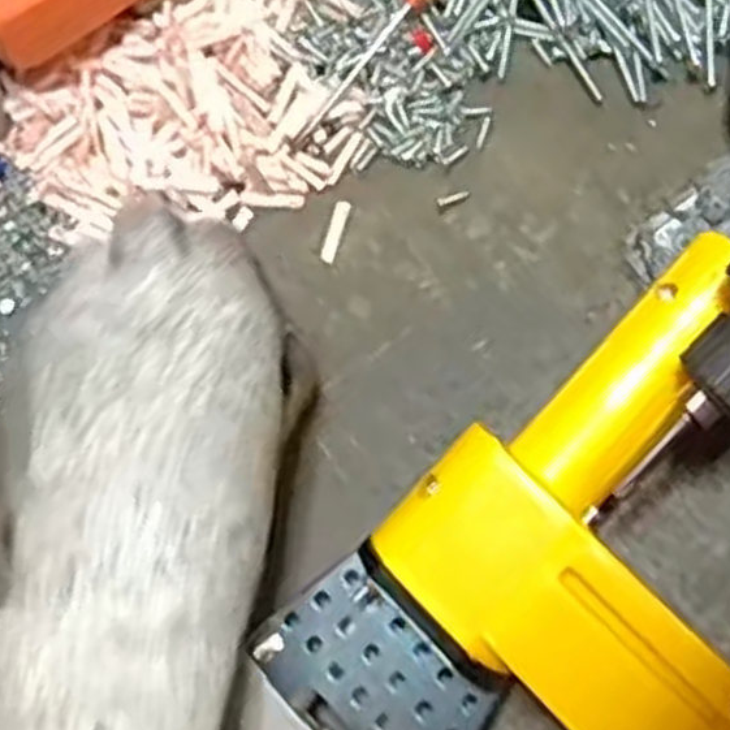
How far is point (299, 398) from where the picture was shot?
34.1cm

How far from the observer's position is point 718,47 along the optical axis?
1.244ft

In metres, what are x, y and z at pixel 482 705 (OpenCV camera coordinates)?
(0.036, 0.097, 0.313)

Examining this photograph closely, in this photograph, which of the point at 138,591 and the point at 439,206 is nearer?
the point at 138,591

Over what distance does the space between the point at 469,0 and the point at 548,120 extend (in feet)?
0.201

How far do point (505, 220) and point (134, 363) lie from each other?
0.512 feet

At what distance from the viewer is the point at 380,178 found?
0.392 metres

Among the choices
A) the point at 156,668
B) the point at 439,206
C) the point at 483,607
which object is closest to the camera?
the point at 156,668

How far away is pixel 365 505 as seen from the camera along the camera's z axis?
1.188 feet

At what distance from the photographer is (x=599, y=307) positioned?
1.208 feet

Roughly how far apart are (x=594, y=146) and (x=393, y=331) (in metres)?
0.107

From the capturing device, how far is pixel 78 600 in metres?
0.275

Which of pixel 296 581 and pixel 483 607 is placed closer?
pixel 483 607

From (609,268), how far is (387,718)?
6.61 inches

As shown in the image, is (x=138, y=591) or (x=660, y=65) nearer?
(x=138, y=591)

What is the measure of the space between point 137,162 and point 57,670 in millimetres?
197

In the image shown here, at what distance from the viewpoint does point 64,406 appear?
0.956 feet

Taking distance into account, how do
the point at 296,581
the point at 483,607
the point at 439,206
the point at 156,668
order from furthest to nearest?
the point at 439,206 → the point at 296,581 → the point at 483,607 → the point at 156,668

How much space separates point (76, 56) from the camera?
16.13 inches

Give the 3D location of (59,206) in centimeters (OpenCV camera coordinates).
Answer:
(-11.4, -6.2, 39.9)

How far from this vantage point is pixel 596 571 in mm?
296

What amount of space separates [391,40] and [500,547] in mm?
208

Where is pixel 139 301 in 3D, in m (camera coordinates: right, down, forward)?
(-0.062, -0.020, 0.299)
